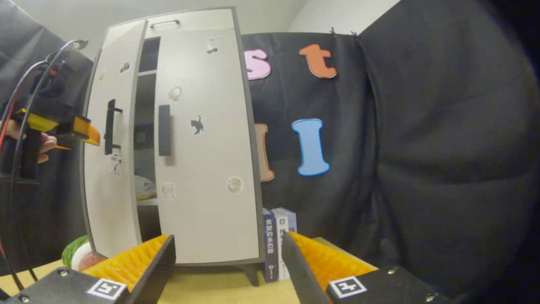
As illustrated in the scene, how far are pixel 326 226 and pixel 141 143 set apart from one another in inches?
39.10

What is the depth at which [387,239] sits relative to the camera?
96.3cm

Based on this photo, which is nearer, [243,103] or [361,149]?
[243,103]

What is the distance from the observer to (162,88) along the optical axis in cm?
50.7

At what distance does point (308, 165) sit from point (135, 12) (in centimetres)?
215.1

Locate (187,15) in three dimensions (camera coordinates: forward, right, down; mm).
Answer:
(570, -275, -586)

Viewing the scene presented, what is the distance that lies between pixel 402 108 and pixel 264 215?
0.901 m

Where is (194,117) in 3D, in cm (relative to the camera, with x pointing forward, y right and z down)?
(51.1, -19.6, -10.3)

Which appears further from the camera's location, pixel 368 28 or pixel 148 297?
pixel 368 28

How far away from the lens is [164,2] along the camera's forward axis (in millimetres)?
1260

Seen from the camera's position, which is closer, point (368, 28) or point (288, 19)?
point (368, 28)

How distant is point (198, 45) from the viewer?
1.795 feet

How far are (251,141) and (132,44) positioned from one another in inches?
18.98

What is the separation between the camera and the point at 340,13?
1.248 m

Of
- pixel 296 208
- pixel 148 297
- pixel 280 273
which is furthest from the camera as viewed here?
pixel 296 208

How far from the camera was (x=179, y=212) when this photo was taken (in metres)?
0.473

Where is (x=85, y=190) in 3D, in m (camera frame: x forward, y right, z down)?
(0.410, -0.520, 0.133)

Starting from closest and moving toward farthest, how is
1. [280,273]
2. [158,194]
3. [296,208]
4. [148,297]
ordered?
[148,297] < [158,194] < [280,273] < [296,208]

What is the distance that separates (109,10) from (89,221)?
6.798ft

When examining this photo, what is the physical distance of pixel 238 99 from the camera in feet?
1.765

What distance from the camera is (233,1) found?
153.7cm

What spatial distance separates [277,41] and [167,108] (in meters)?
0.892

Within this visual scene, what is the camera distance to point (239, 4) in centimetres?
159.9
